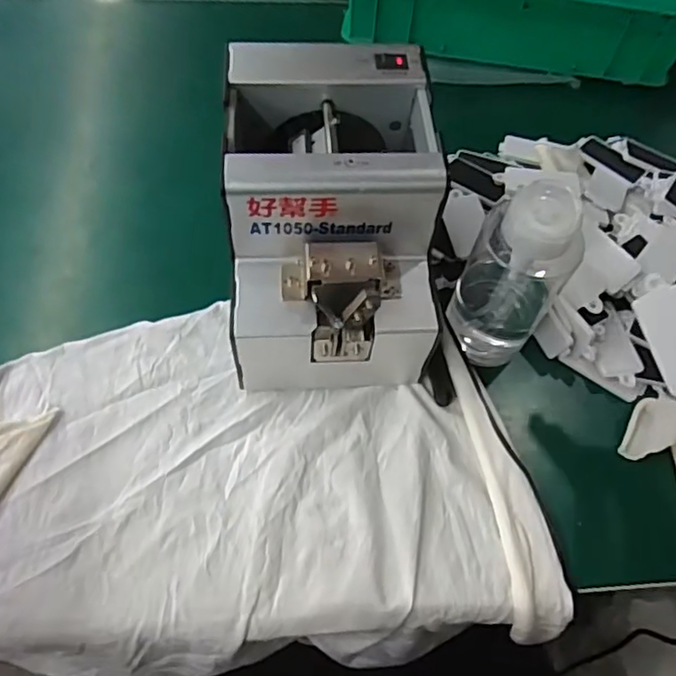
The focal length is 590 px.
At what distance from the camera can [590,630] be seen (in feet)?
2.745

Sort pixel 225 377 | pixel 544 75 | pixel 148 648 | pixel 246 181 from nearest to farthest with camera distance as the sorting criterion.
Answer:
pixel 246 181, pixel 148 648, pixel 225 377, pixel 544 75

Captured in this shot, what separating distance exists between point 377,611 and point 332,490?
0.076 meters

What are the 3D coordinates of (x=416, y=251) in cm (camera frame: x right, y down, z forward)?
(5.0, -5.5, 37.2)

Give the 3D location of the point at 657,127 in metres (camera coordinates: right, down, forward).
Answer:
(0.316, -0.208, 0.583)

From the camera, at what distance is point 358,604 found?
35.1cm

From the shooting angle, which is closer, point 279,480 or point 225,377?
point 279,480

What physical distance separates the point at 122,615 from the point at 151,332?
7.33 inches

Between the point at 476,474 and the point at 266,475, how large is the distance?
0.451ft

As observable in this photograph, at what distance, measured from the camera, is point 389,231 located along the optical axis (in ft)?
1.165

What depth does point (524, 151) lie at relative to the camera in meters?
0.518

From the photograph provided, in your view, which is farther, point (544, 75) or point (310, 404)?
point (544, 75)

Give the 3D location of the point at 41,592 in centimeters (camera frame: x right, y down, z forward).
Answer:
(-17.3, 14.8, 34.3)

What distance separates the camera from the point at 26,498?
1.203 ft

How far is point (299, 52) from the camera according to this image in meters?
0.369

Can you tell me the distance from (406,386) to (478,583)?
0.133 meters

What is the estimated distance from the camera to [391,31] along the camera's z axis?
0.576 metres

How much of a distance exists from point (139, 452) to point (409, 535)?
18.2 cm

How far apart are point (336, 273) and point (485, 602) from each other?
0.217m

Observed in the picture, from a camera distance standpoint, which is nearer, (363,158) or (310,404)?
(363,158)

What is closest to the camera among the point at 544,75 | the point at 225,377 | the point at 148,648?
the point at 148,648

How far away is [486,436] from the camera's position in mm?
395

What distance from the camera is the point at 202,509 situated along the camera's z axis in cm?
37.2
